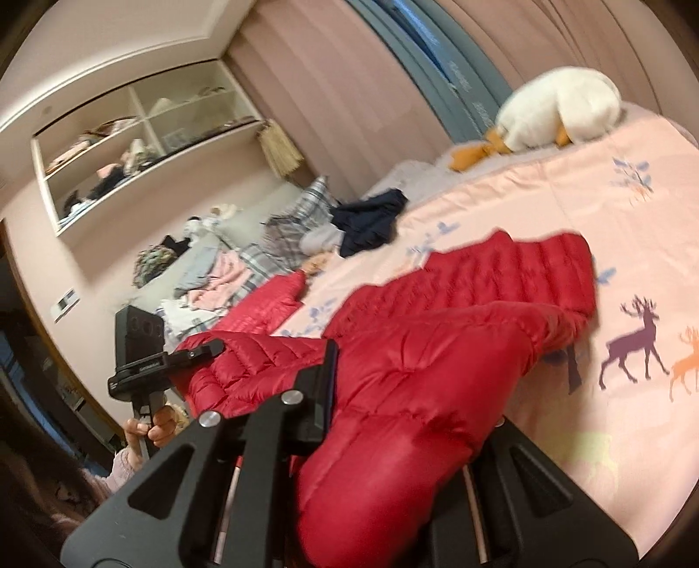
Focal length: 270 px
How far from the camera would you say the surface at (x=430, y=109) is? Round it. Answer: Looks like 4ft.
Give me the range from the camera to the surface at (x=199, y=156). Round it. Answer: Looks like 5ft.
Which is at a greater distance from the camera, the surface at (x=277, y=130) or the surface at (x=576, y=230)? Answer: The surface at (x=277, y=130), it's more distant.
